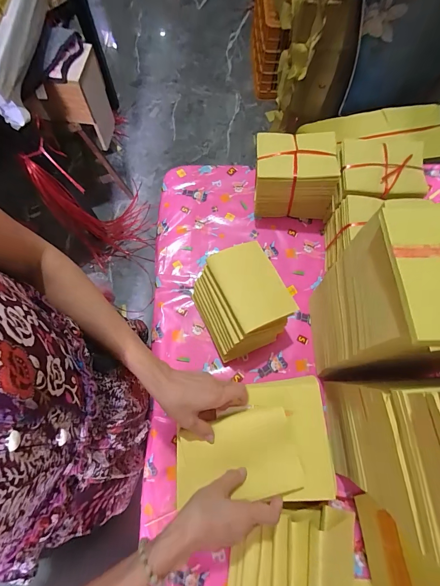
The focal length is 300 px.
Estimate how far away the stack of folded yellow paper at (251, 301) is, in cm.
58.6
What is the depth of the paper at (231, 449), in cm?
44.1
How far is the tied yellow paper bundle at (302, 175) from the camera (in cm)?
66.7
